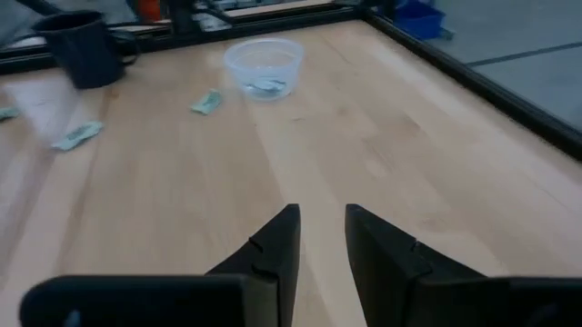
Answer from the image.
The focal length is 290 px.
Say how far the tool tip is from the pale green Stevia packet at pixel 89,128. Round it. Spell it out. Thirty-eight centimetres
